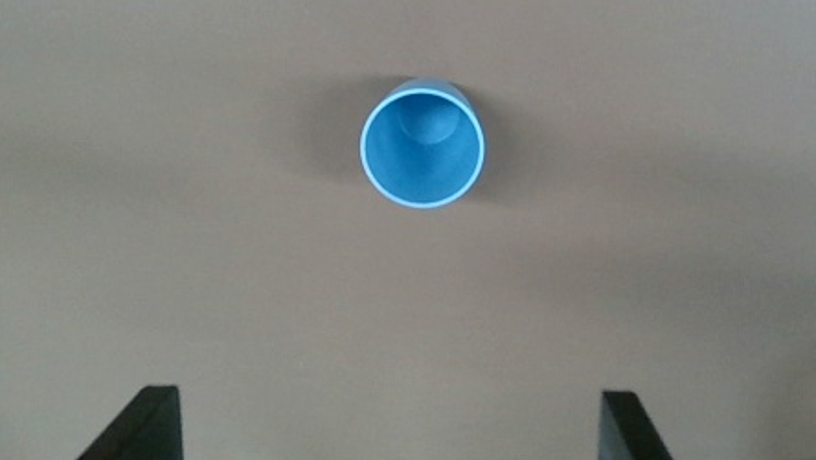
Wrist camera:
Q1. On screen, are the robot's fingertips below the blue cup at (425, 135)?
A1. yes

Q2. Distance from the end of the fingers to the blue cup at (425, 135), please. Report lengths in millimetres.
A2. 395 millimetres

